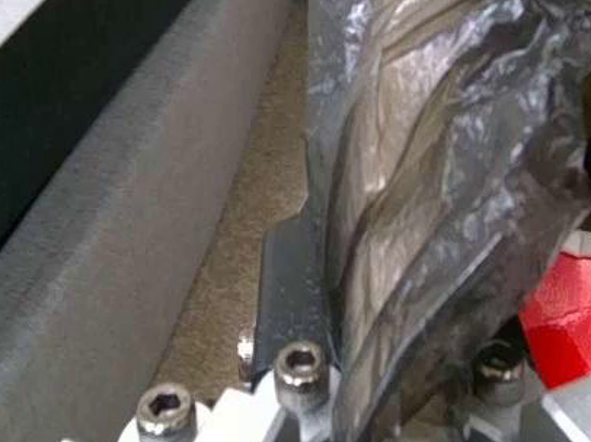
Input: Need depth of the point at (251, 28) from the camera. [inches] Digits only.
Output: 26.6
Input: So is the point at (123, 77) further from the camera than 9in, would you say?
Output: yep
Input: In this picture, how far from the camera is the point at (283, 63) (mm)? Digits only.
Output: 791
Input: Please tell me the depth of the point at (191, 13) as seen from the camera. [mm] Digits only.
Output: 570
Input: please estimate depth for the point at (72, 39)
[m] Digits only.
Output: 0.421
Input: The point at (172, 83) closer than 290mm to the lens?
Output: nope
